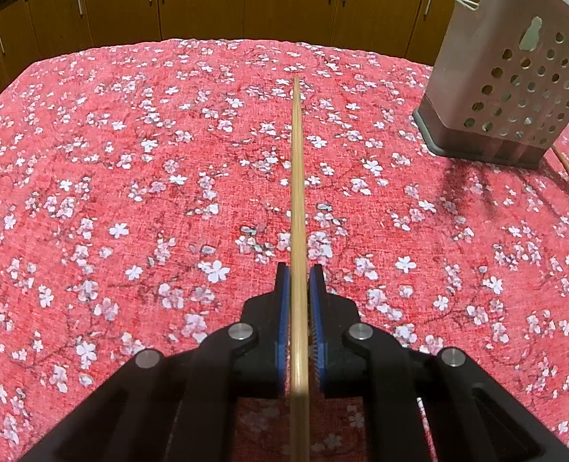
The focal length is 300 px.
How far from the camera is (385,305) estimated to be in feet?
0.418

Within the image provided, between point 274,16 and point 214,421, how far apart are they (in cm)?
132.9

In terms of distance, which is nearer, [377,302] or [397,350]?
[397,350]

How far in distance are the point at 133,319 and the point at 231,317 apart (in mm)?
44

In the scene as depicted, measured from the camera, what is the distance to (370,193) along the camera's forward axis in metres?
0.164

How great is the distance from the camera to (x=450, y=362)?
0.205 feet

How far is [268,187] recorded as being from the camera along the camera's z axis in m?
0.161

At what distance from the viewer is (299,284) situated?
0.104m

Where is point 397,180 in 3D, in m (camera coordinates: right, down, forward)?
(0.069, -0.030, 0.172)

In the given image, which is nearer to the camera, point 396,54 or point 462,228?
point 462,228

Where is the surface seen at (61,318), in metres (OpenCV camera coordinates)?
(-0.105, 0.044, 0.108)

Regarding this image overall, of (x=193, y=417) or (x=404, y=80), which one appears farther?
(x=404, y=80)

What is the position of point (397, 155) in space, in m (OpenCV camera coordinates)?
(0.075, -0.049, 0.184)

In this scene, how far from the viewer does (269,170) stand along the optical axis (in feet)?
0.551

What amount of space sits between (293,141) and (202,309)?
10.5cm

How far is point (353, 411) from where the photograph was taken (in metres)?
0.101

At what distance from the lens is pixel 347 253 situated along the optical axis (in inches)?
5.57

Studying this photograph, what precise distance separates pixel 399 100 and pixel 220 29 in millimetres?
1166

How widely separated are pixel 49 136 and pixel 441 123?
11.63 inches

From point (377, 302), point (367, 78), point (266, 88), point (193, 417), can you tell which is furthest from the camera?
point (367, 78)

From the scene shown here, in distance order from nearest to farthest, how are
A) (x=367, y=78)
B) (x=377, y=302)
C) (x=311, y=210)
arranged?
1. (x=377, y=302)
2. (x=311, y=210)
3. (x=367, y=78)

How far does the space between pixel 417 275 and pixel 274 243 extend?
2.83 inches

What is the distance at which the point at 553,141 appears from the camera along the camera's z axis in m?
0.170
